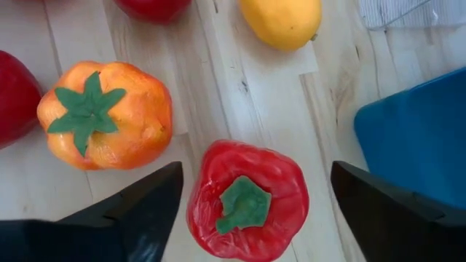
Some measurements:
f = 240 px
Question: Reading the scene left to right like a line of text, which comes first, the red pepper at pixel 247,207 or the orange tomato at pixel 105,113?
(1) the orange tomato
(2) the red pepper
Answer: (1) the orange tomato

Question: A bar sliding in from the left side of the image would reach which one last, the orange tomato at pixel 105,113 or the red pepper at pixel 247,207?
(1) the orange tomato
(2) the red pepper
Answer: (2) the red pepper

